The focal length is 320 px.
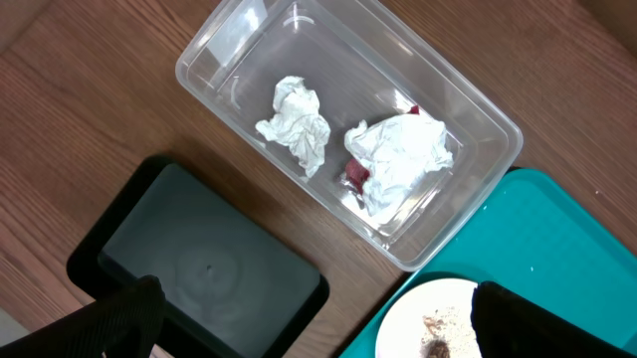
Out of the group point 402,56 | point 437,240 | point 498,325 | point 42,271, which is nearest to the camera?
point 498,325

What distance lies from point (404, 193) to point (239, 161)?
0.209m

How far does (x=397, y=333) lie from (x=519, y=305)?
0.382 meters

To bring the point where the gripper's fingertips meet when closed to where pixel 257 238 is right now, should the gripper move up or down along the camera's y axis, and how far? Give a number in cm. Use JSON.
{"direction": "down", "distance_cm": 4.1}

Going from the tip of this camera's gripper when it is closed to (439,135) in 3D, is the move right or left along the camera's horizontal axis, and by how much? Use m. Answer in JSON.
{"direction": "right", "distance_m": 0.143}

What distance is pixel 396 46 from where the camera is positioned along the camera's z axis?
0.372m

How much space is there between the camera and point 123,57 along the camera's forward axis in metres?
0.406

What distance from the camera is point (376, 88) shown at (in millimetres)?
414

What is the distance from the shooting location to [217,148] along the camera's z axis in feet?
1.354

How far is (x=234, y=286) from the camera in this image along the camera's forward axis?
1.364 ft

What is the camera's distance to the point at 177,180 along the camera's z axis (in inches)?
16.08

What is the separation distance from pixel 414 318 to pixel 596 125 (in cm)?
35.7

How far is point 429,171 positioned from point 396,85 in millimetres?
118

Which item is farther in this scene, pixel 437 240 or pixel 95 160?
pixel 95 160

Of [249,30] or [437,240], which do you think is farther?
[249,30]

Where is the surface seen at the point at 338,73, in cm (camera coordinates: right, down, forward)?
(2.4, -13.6, 41.3)

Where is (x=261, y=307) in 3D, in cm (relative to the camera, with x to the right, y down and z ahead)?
(-7.6, 16.6, 41.8)

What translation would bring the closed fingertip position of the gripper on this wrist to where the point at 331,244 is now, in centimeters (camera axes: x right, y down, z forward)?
(1.6, 5.0, 32.7)

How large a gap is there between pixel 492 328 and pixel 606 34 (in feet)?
1.757

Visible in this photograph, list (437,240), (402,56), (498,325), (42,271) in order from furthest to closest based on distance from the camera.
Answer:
(42,271) > (402,56) > (437,240) > (498,325)

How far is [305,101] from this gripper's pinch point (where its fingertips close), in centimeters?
32.3

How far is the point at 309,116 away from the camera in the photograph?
1.287 ft

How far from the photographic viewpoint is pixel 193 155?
0.412 metres

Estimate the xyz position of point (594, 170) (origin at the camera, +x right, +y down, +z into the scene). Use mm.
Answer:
(372, -13, 433)

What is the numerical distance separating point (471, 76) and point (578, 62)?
149mm

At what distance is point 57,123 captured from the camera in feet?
1.327

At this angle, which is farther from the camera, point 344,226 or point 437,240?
point 344,226
